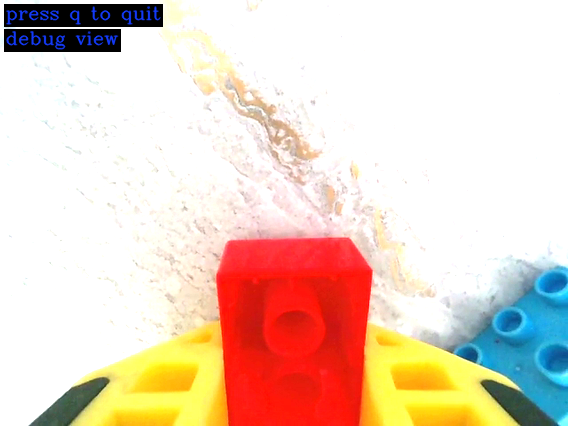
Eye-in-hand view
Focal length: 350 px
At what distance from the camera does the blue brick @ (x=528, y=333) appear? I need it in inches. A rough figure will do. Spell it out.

Four inches

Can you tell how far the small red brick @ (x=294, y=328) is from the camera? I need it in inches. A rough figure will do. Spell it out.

Three inches

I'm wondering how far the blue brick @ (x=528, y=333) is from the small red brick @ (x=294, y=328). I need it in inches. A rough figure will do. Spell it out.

Three inches

